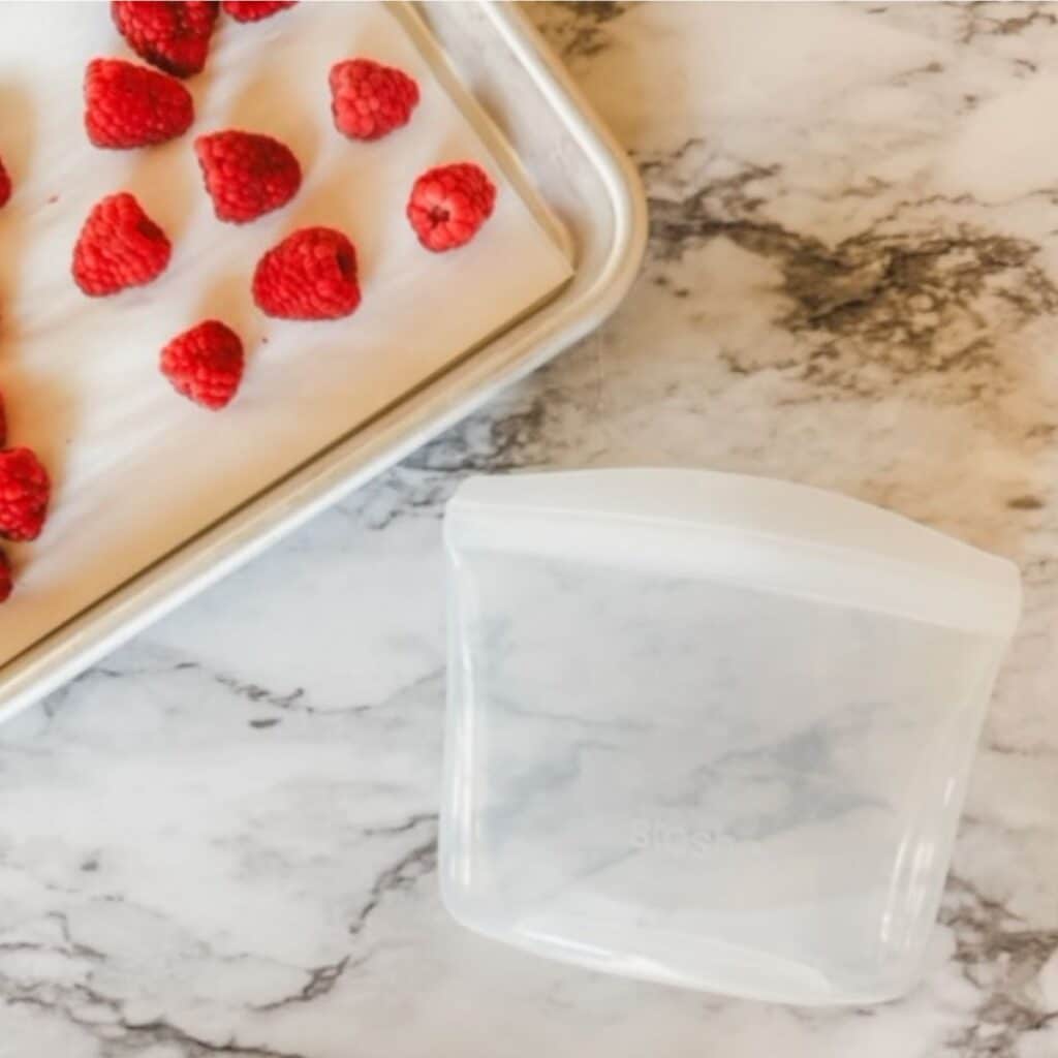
The direct distance between the clear silicone bag at (712, 728) and the raspberry at (133, 104) works out to 0.197 metres.
Relative to the camera, the fresh raspberry at (308, 276) sits at a depth of 0.598 metres.
Edge to edge, the fresh raspberry at (308, 276) spans 0.021 metres.
The estimated width of the raspberry at (133, 104) is 0.019 metres.
